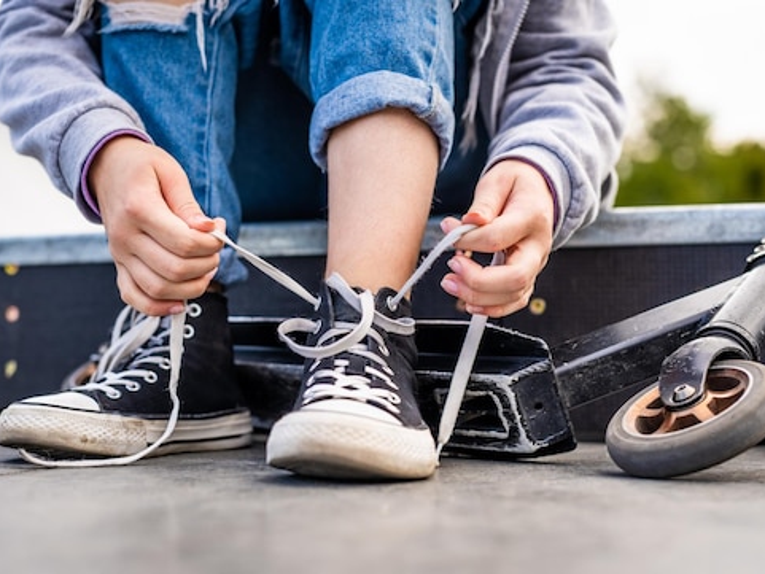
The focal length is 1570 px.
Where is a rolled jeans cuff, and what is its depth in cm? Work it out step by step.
Pixel: (379, 100)
Edges: (314, 113), (450, 104)
Size in the image = √((450 - 314)² + (113 - 104)²) = 136 px
True size ≈ 9.6 cm
Distance from the camera = focal length × true size / size in the image = 1570 × 9.6 / 136 = 110.8 cm
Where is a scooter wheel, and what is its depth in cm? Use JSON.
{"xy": [697, 423], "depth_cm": 101.3}
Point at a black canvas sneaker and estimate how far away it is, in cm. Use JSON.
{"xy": [142, 395], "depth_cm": 116.2}
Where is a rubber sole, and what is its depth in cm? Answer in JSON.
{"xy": [113, 433], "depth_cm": 112.5}
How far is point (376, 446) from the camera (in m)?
0.98
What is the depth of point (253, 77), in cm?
135.4
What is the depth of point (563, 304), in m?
1.39
